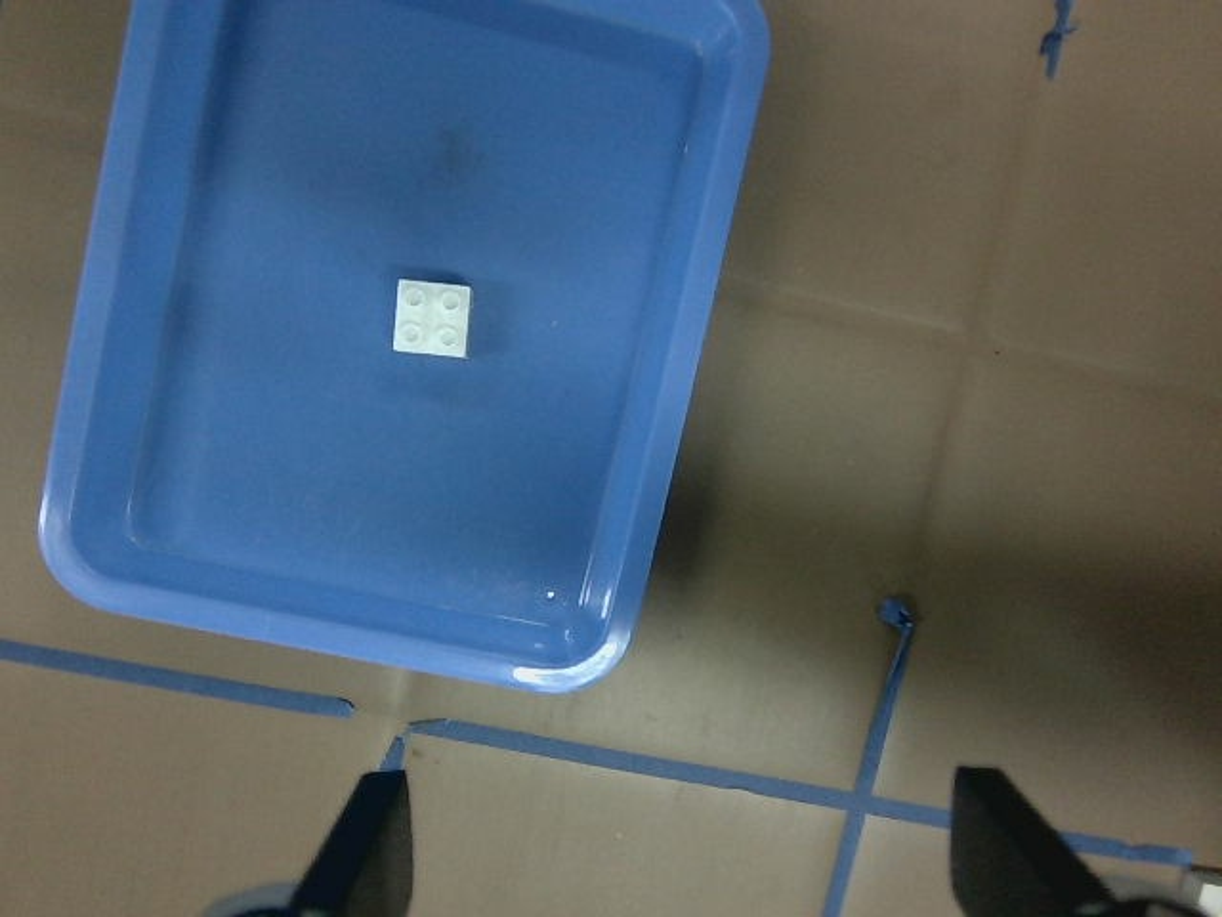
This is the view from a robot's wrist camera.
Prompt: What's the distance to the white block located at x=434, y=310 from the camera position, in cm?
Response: The white block located at x=434, y=310 sits about 39.5 centimeters away.

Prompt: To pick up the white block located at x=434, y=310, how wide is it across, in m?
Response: Close to 0.032 meters.

